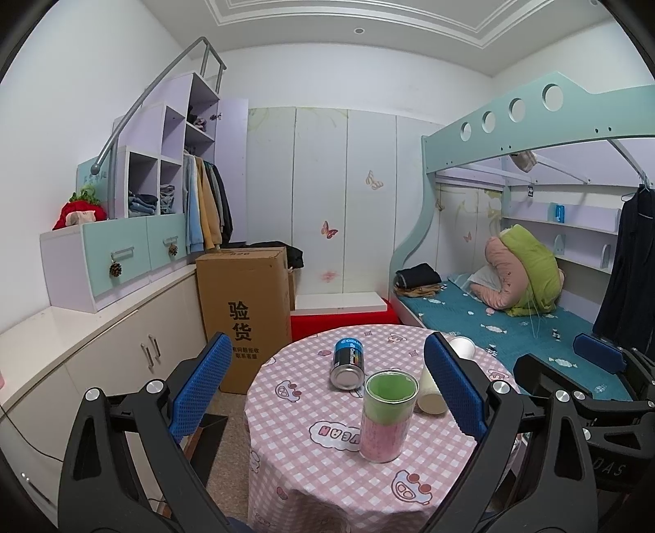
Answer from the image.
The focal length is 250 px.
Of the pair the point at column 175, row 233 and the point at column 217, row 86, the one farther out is the point at column 217, row 86.
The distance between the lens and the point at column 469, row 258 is 7 ft.
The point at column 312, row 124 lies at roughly 6 ft from the camera.
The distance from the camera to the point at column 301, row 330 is 5 ft.
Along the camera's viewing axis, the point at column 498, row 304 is 5 ft out.
